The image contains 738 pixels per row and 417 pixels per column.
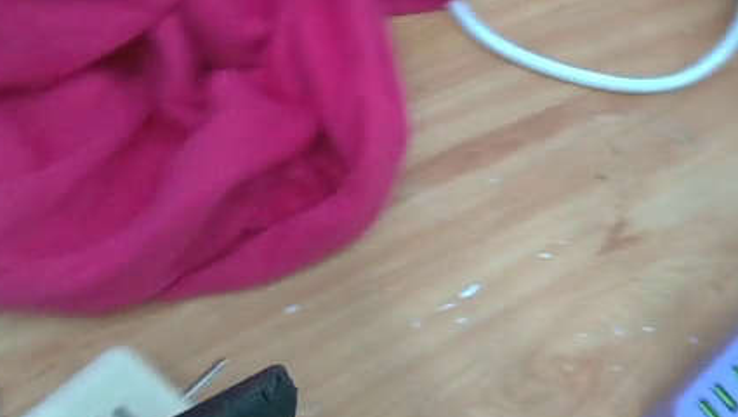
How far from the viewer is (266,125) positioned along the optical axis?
0.28 m

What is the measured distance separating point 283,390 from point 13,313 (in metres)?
0.17

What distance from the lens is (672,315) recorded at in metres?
0.31

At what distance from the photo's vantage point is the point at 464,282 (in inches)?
12.03

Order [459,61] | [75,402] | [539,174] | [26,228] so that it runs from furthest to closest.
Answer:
1. [459,61]
2. [539,174]
3. [26,228]
4. [75,402]

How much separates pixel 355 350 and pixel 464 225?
0.07 meters

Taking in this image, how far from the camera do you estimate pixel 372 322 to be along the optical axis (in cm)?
29.4

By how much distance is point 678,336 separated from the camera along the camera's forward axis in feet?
1.00

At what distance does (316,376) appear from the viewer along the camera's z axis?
0.28 meters

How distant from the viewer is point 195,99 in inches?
11.70

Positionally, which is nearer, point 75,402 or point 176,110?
point 75,402

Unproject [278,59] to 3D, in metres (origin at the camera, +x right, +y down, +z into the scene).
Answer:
(-0.032, -0.055, 0.303)

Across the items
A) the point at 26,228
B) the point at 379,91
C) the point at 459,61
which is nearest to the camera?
the point at 26,228

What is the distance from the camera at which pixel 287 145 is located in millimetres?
287

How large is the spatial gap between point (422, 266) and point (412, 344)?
0.111 feet

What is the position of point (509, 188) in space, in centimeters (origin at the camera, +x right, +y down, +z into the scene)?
(6.2, -0.9, 32.9)

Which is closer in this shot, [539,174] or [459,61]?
[539,174]

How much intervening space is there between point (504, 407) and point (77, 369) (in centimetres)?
15.2

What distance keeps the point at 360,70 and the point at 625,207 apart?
137 mm

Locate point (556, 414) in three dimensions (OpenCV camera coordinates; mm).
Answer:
(73, 81, 283)

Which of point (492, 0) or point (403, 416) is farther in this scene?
point (492, 0)

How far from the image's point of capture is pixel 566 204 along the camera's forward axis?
32.9cm

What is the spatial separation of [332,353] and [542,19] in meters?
0.20
